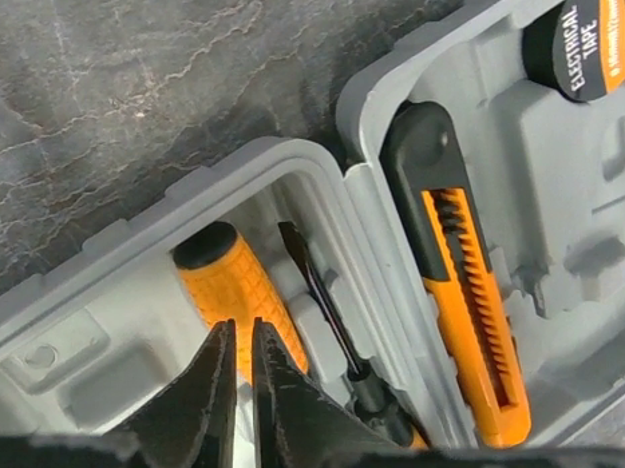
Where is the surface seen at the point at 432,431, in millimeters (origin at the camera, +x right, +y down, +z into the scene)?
(44, 73, 215)

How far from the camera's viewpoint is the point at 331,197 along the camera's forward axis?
154 mm

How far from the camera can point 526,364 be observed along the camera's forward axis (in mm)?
251

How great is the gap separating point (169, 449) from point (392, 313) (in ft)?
0.41

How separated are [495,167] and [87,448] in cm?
19.2

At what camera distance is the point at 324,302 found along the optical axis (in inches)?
6.81

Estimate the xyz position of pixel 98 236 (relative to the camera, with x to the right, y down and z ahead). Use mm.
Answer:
(-57, 1, 148)

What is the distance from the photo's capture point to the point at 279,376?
0.337ft

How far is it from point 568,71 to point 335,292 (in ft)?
0.33

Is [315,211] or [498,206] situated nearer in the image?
[315,211]

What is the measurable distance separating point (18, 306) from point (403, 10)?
135 mm

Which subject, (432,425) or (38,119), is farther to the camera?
(432,425)

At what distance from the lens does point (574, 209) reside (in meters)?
0.22

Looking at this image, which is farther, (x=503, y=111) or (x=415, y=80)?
(x=503, y=111)

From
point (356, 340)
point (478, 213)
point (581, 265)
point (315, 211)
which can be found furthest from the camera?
point (581, 265)

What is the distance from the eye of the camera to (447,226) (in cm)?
18.6

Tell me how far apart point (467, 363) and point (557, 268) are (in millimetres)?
53

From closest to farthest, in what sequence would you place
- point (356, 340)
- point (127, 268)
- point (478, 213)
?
point (127, 268)
point (356, 340)
point (478, 213)

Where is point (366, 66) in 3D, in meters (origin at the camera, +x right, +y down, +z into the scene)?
(0.015, -0.049, 0.177)

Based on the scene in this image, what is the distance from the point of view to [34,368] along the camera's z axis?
0.15 m

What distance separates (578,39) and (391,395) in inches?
5.08

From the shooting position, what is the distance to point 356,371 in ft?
0.64

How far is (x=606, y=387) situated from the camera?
27.9 cm
